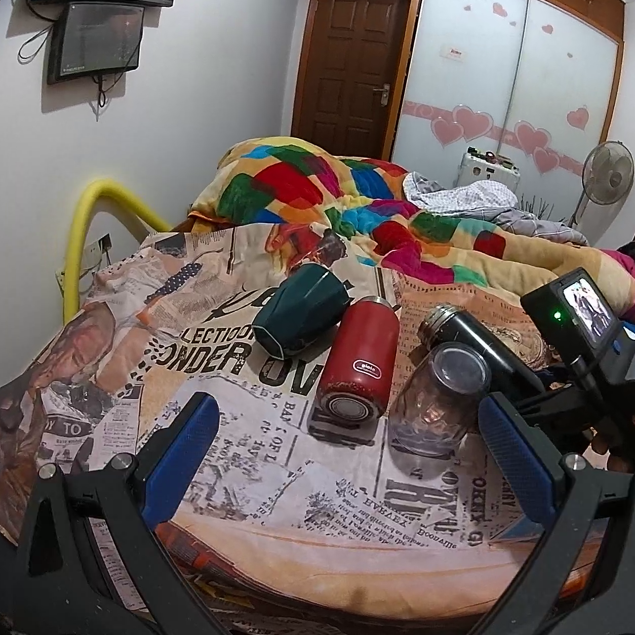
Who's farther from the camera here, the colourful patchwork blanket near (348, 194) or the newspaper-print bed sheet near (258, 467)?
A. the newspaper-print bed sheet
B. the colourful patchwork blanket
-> B. the colourful patchwork blanket
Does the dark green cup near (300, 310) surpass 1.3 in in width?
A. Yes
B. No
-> A. Yes
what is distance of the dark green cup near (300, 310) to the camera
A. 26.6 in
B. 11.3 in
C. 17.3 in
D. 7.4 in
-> B. 11.3 in
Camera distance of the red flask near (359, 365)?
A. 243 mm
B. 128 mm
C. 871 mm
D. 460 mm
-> A. 243 mm
